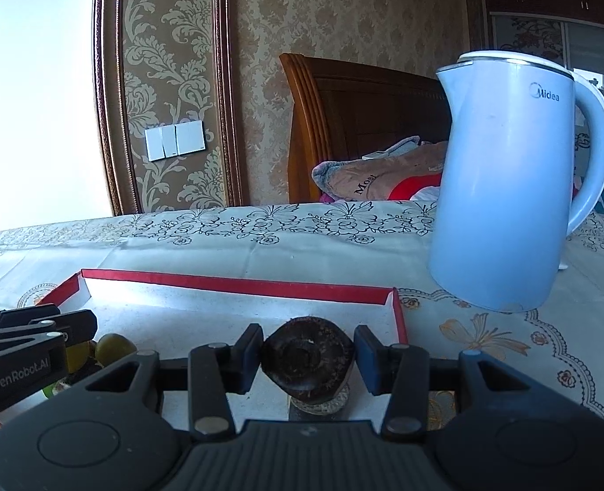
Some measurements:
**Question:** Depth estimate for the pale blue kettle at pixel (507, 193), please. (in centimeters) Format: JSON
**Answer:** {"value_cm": 23.2}

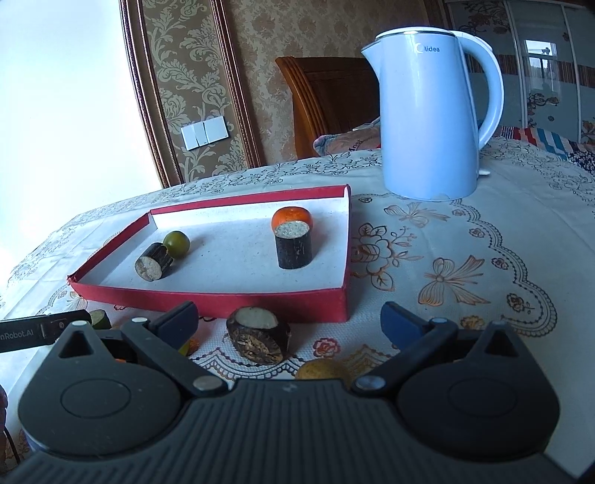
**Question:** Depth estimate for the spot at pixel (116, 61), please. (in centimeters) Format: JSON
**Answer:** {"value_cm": 67.8}

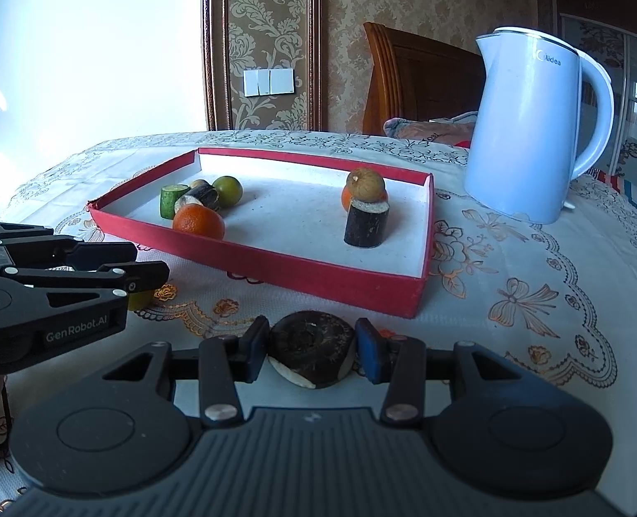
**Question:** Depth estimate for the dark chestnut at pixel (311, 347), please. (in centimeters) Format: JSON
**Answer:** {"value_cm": 12.5}

